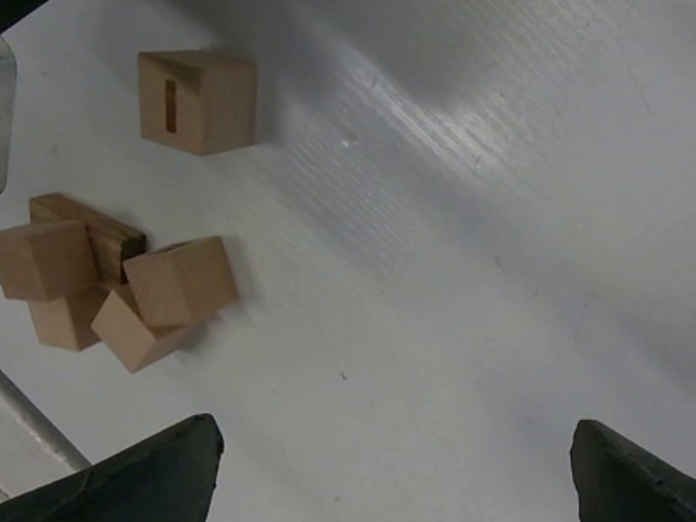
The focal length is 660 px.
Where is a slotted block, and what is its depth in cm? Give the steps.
Position in the image: (199, 99)
Edges: (139, 102), (255, 102)
Size in pixels = 255 - 139 = 116 px
True size ≈ 4.1 cm
Distance from the camera = focal length × true size / size in pixels = 660 × 4.1 / 116 = 23.3 cm
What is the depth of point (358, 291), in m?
0.265
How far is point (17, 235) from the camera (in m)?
0.277
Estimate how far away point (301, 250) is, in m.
0.269
